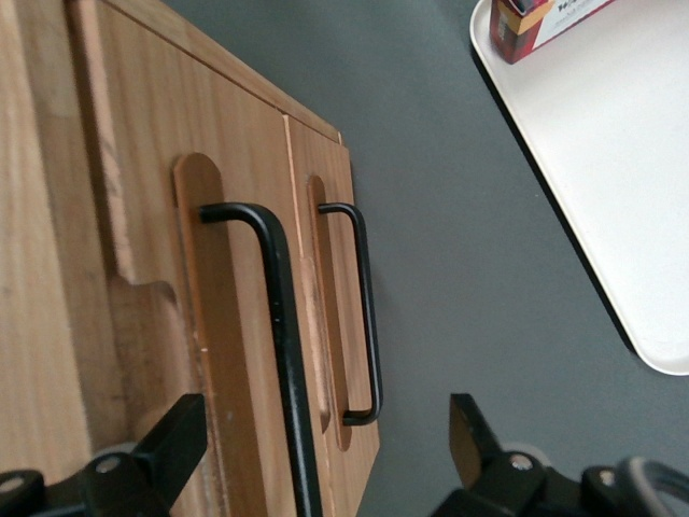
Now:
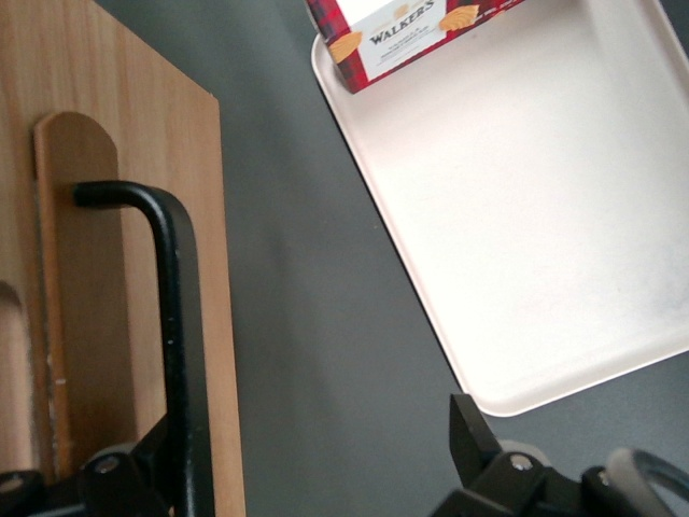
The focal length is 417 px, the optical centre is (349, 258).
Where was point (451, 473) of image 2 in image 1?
[621, 430]
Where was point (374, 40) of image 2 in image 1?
[560, 7]
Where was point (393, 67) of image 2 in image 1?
[559, 32]
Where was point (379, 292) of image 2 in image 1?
[542, 258]
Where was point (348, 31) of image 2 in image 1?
[545, 2]
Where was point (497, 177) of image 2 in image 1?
[671, 136]
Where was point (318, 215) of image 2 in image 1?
[477, 187]
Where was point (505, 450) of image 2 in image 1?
on the gripper
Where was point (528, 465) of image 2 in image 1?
on the gripper
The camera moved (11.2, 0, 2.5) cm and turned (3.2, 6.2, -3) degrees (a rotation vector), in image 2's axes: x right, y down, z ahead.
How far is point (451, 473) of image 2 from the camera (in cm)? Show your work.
Same point in image 1: (621, 430)
Lens distortion: small
With the camera's turn undone = (621, 430) rotated by (-3.2, -6.2, 3) degrees = (557, 459)
Shift in x = 557 - 451 = 106 px
Pixels from centre = 557 - 349 = 208 px
Depth = (focal length · move right - pixels from centre · move ahead) / shift = (417 · 11.2 - 208 · 2.5) / 106 = (4670.4 - 520) / 106 = 4150.4 / 106 = 39.2 cm
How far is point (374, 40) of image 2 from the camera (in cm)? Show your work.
Same point in image 1: (560, 7)
Lens distortion: small
With the camera's turn undone = (560, 7) rotated by (-3.2, -6.2, 3) degrees = (512, 58)
Shift in x = 512 - 374 = 138 px
Pixels from centre = 512 - 349 = 163 px
Depth = (focal length · move right - pixels from centre · move ahead) / shift = (417 · 11.2 - 163 · 2.5) / 138 = (4670.4 - 407.5) / 138 = 4262.9 / 138 = 30.9 cm
